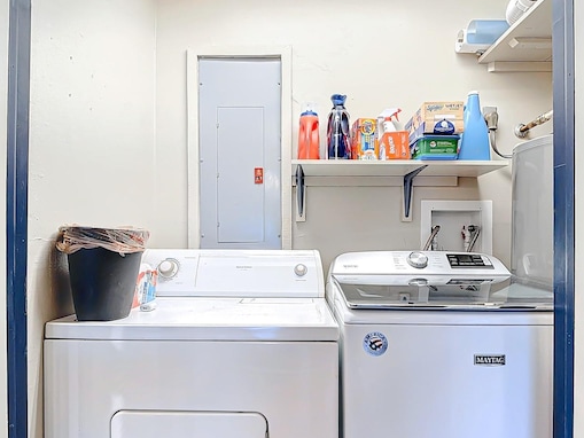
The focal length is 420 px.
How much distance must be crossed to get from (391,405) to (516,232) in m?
1.04

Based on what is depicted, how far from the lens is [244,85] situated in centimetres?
210

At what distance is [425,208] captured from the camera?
207cm

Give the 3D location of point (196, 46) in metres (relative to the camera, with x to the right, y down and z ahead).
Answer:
(-0.47, -0.85, 2.10)

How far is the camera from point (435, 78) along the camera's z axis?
209 centimetres

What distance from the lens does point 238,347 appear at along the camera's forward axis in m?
1.11

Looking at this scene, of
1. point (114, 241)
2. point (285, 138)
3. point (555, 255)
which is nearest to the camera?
point (555, 255)

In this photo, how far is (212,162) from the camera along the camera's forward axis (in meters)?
2.09

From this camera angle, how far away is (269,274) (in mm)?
1721

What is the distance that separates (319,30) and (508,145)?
109 cm

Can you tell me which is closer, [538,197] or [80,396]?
[80,396]

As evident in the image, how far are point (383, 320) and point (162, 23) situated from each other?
182 centimetres

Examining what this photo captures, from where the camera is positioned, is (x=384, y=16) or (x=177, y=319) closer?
(x=177, y=319)

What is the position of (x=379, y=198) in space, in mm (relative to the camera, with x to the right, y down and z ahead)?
(433, -97, 2080)

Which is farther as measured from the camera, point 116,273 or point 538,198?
point 538,198

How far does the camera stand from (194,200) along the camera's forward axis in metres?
2.07

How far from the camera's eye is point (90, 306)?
1161mm

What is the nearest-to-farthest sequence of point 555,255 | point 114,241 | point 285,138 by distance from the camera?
point 555,255 < point 114,241 < point 285,138

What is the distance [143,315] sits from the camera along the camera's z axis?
126cm

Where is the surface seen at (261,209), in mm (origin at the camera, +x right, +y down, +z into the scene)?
(-154, -46, 2074)

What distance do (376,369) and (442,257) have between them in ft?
2.69

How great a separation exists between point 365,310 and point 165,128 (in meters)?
1.47

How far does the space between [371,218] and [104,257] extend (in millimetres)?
1300
